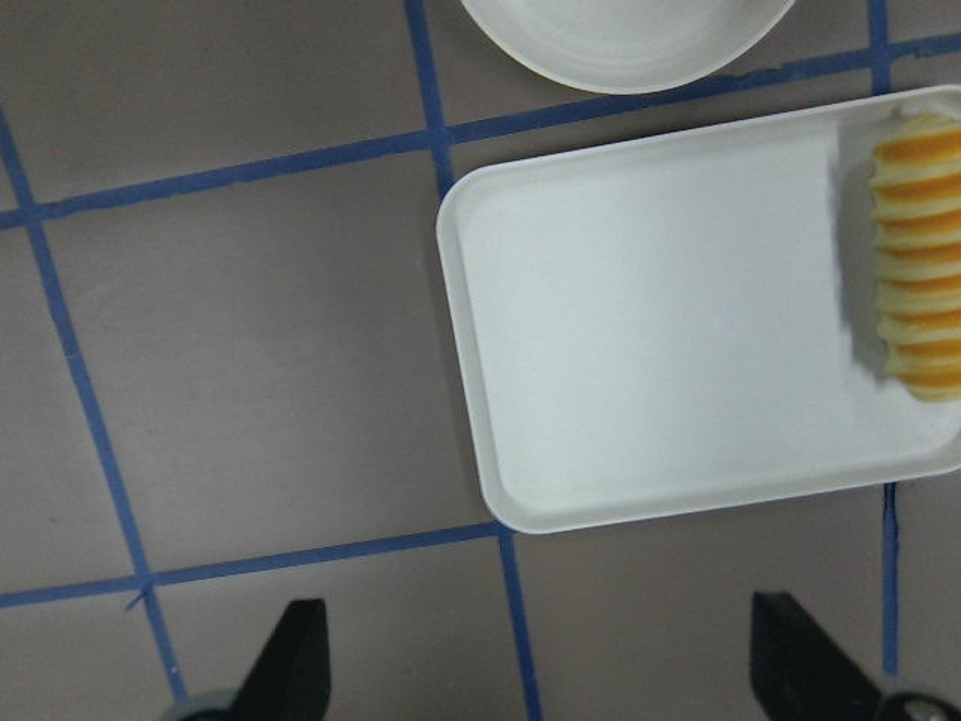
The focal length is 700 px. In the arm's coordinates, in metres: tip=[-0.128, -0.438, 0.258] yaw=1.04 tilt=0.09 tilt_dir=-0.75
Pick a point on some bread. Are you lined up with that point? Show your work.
Bread: at (915, 256)
Going straight down, the gripper lands at: (512, 370)
Error right in the image ≈ 0.209 m
Error up in the image ≈ 0.065 m
Image right, in the arm's axes = (cos(yaw), sin(yaw)) = (cos(1.04), sin(1.04)) = (0.506, 0.862)
Image up, in the arm's axes = (-sin(yaw), cos(yaw)) = (-0.862, 0.506)
Move = error right × image right + error up × image up = 0.209 × (0.506, 0.862) + 0.065 × (-0.862, 0.506) = (0.050, 0.213) m
New position = tip + move = (-0.128, -0.438) + (0.050, 0.213) = (-0.078, -0.225) m
Length of the move = √(0.050² + 0.213²) = 0.219 m
Lined up (within 0.02 m)? 0.219 ≥ 0.02, so no
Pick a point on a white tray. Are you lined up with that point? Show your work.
White tray: at (646, 332)
Going straight down, the gripper lands at: (512, 370)
Error right in the image ≈ 0.078 m
Error up in the image ≈ 0.021 m
Image right, in the arm's axes = (cos(yaw), sin(yaw)) = (cos(1.04), sin(1.04)) = (0.506, 0.862)
Image up, in the arm's axes = (-sin(yaw), cos(yaw)) = (-0.862, 0.506)
Move = error right × image right + error up × image up = 0.078 × (0.506, 0.862) + 0.021 × (-0.862, 0.506) = (0.021, 0.078) m
New position = tip + move = (-0.128, -0.438) + (0.021, 0.078) = (-0.107, -0.360) m
Length of the move = √(0.021² + 0.078²) = 0.081 m
Lined up (within 0.02 m)? 0.081 ≥ 0.02, so no
